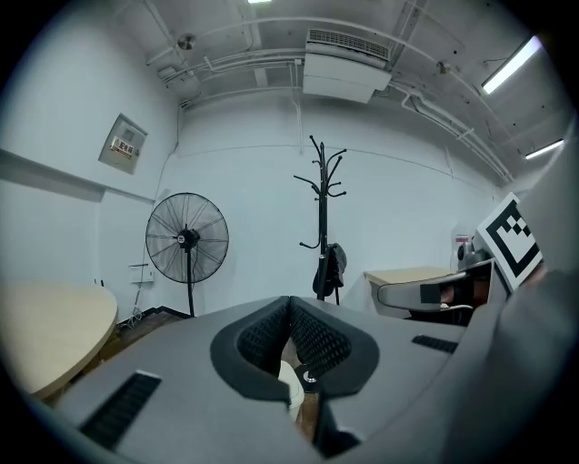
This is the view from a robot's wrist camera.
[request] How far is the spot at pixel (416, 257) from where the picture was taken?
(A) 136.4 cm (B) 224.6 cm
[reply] (A) 136.4 cm
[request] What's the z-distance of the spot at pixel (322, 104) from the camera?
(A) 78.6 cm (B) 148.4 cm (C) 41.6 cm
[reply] (B) 148.4 cm
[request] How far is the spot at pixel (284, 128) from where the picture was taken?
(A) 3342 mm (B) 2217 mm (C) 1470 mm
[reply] (C) 1470 mm
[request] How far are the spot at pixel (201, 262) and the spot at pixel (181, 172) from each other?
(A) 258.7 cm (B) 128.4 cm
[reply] (B) 128.4 cm
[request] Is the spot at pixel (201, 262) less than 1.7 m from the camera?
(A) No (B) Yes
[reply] (B) Yes
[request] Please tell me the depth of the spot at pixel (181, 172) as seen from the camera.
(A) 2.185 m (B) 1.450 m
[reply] (B) 1.450 m
